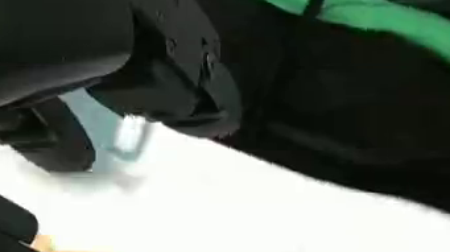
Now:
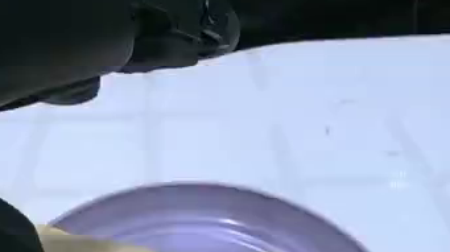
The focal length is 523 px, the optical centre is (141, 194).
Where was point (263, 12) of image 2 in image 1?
[380, 154]
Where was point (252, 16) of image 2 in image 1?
[370, 153]
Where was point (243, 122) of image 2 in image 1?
out of view
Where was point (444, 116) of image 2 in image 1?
out of view
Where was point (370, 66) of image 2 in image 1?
out of view
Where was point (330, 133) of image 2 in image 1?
out of view
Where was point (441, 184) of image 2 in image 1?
out of view
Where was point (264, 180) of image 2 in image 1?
out of view
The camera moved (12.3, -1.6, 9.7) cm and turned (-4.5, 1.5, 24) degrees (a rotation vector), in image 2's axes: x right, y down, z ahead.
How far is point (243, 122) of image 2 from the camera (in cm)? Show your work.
Same point in image 1: out of view, so can't triangulate
Estimated depth ~ 39.7 cm
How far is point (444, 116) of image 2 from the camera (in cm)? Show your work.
Same point in image 1: out of view, so can't triangulate
Estimated depth ~ 37.7 cm
